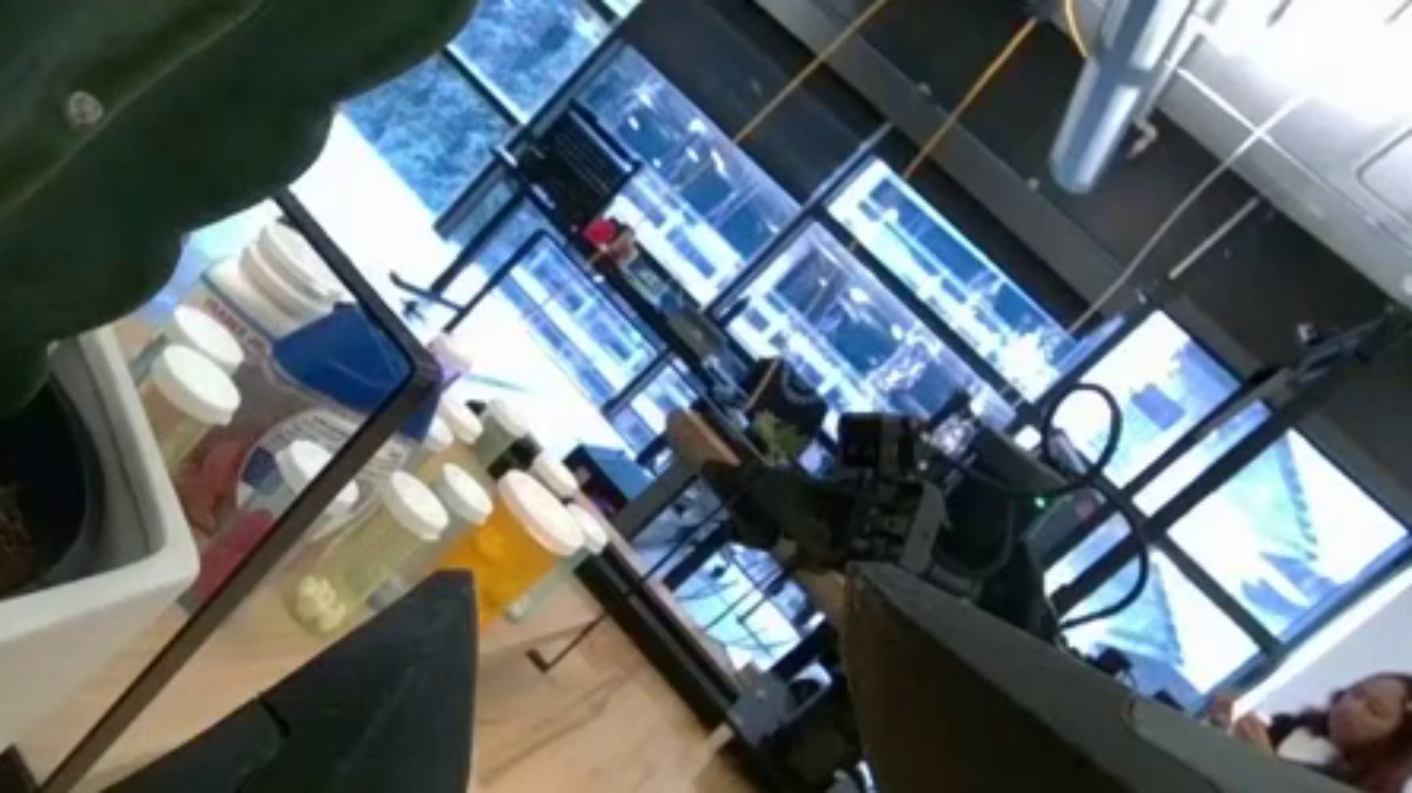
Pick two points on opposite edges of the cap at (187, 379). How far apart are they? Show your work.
Actual span ≈ 2.5 cm
Opposite edges: (157, 359), (233, 410)
Span in the image = √((233 − 157)² + (410 − 359)²) = 92 px
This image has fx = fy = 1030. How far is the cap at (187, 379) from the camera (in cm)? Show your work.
Depth = focal length × actual span ÷ span in the image = 1030 × 2.5 ÷ 92 = 28.0 cm
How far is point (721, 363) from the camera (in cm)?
441.4
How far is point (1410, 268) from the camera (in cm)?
386.8
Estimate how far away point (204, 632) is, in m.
0.215
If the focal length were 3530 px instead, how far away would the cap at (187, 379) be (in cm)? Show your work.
Depth = focal length × actual span ÷ span in the image = 3530 × 2.5 ÷ 92 = 95.9 cm
